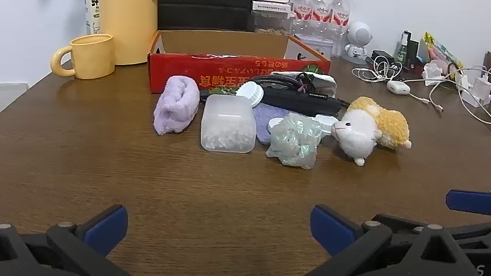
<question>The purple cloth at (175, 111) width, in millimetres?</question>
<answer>Around 52 mm across.</answer>
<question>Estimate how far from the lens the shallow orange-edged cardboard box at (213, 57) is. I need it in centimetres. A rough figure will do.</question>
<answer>The shallow orange-edged cardboard box at (213, 57) sits about 47 cm away.</answer>
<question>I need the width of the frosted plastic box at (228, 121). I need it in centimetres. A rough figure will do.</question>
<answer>It's about 6 cm across.</answer>
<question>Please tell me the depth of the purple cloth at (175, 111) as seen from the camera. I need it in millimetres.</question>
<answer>Looks like 354 mm.</answer>
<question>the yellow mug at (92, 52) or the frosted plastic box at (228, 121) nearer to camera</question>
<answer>The frosted plastic box is the nearer one.</answer>
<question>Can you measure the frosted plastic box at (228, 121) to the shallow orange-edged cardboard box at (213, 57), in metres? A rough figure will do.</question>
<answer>I get 0.18 m.</answer>
